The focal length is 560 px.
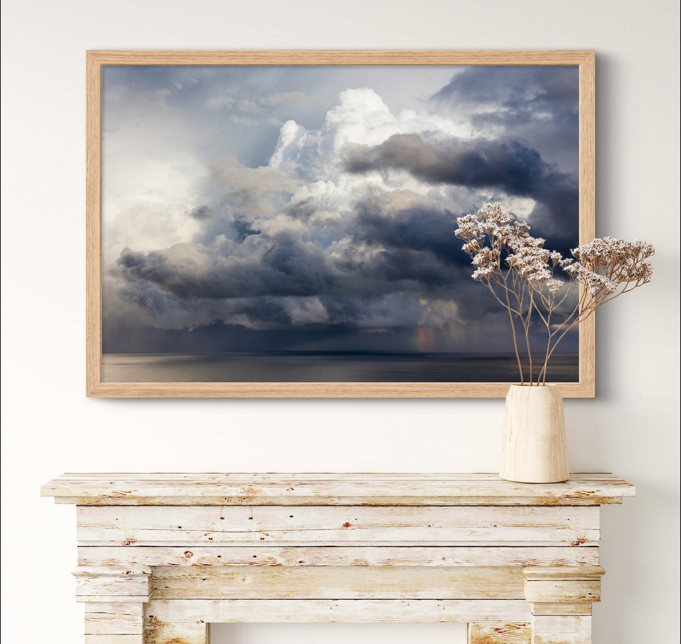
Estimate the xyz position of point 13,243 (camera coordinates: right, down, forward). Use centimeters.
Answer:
(-81, -20, 140)

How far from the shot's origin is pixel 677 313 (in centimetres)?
140

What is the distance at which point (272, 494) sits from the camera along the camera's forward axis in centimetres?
125

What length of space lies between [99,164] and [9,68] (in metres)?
0.34

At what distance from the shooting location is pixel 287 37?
4.59 ft

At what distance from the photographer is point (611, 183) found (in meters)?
1.40

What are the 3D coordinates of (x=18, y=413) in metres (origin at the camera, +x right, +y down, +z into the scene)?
(-0.80, 0.23, 1.39)

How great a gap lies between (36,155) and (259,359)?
75cm

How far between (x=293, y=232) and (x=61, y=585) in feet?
3.41

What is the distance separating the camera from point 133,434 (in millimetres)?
1393

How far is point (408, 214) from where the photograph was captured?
1.39m

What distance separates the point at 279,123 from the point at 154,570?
110 cm

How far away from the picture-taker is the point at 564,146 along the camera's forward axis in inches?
54.5

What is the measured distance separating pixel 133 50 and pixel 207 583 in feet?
4.24

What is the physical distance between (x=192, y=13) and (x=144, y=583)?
1362 mm

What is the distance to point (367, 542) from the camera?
1273 mm

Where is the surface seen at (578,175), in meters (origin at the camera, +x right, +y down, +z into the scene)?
(0.58, -0.36, 1.38)

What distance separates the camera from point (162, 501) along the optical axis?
49.6 inches
